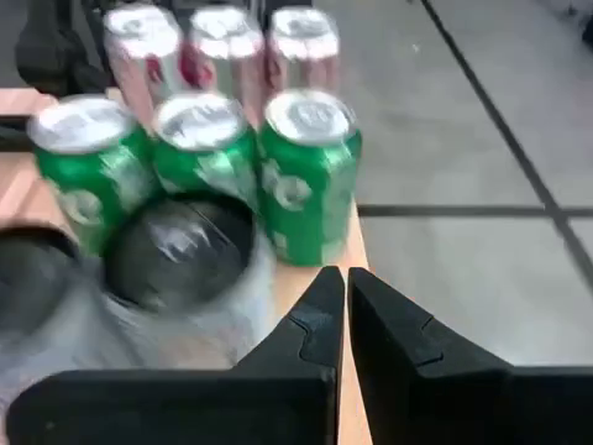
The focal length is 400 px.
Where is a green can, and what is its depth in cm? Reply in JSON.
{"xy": [309, 136], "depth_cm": 23.1}
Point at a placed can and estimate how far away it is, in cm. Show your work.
Location: (226, 37)
Edges: (197, 67), (264, 66)
Apparent span = √((264 - 197)² + (67 - 66)²) = 67 px
Real span ≈ 5.5 cm
Distance = focal length · real span / apparent span = 400 · 5.5 / 67 = 32.8 cm
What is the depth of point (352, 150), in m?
0.245
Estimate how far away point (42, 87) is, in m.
0.538
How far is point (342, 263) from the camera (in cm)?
31.5
